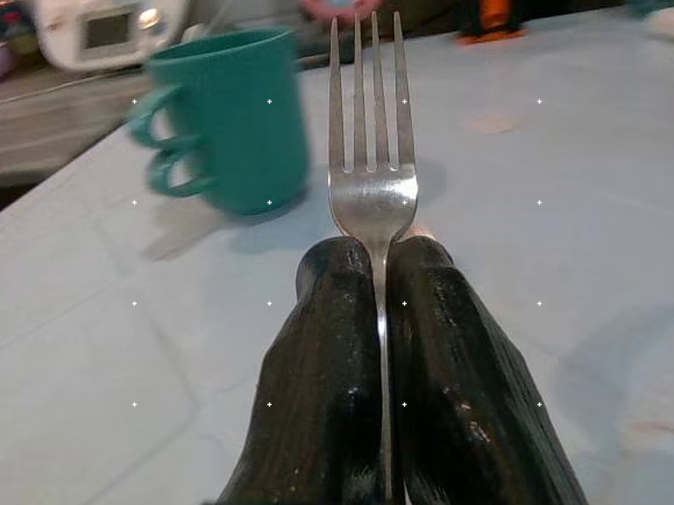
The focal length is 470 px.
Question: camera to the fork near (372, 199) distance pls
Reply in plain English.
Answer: 0.115 meters, roughly.

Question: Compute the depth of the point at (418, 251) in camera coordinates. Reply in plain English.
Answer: Its depth is about 0.089 meters.

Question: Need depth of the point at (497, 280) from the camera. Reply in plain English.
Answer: 0.197 meters, roughly.

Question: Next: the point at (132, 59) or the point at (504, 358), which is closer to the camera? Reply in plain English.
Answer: That's the point at (504, 358).

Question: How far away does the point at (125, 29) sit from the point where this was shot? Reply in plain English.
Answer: Somewhere near 0.764 meters.

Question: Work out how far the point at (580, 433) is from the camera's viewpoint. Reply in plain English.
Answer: Looks like 0.137 meters.

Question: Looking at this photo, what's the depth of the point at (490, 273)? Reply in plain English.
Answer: The camera is 0.201 meters from the point at (490, 273).

